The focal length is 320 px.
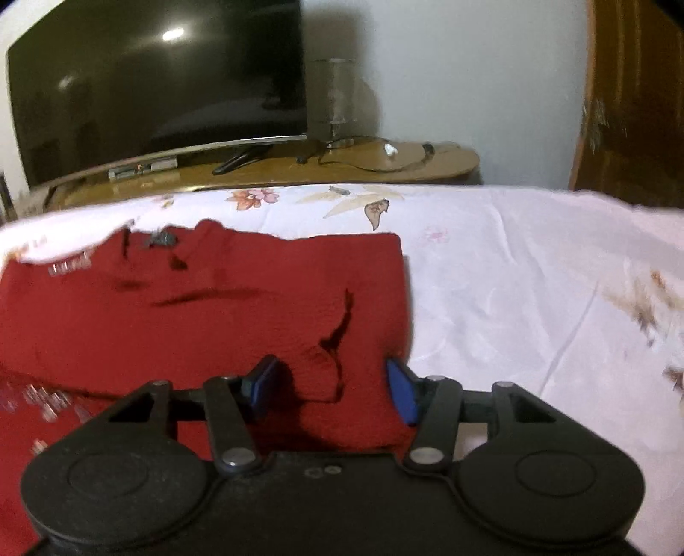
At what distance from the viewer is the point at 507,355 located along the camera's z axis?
17.0cm

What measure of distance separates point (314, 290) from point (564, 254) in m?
0.257

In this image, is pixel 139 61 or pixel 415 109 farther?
pixel 415 109

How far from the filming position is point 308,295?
194mm

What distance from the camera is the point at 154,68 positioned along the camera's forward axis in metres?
0.591

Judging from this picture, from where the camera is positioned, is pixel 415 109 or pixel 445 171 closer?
pixel 445 171

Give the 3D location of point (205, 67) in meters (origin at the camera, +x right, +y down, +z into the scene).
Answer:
(-0.337, -0.577, 0.608)

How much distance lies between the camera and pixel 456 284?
225 mm

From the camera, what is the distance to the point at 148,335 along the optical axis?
0.565 feet

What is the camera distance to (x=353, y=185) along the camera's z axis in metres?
0.379

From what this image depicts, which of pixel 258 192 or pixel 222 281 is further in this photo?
pixel 258 192

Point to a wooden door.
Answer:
(632,107)

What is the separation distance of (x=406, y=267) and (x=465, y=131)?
947mm

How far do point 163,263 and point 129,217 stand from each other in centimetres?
17.9

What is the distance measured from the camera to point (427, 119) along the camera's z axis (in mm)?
913

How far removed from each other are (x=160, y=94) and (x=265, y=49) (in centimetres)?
32.2

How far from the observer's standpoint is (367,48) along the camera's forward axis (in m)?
0.777

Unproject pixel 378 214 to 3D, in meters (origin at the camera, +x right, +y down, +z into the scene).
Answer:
(0.041, -0.079, 0.313)
